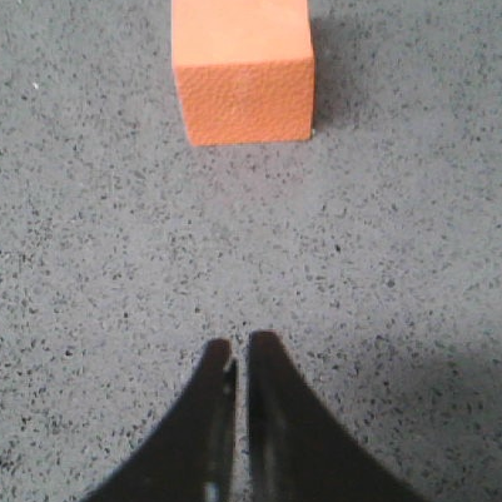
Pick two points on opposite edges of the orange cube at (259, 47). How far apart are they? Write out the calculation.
Physical size ~ 5.6 cm
Edges: (172, 53), (310, 44)
Size in pixels = sqrt((310 - 172)**2 + (53 - 44)**2) = 138 px
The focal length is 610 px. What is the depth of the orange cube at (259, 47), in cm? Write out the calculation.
Distance = focal length * physical size / size in pixels = 610 * 5.6 / 138 = 24.8 cm
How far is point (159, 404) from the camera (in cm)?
24.6
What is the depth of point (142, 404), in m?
0.246
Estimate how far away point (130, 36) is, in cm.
33.8
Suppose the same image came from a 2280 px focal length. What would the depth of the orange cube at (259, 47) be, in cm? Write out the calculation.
Distance = focal length * physical size / size in pixels = 2280 * 5.6 / 138 = 92.5 cm
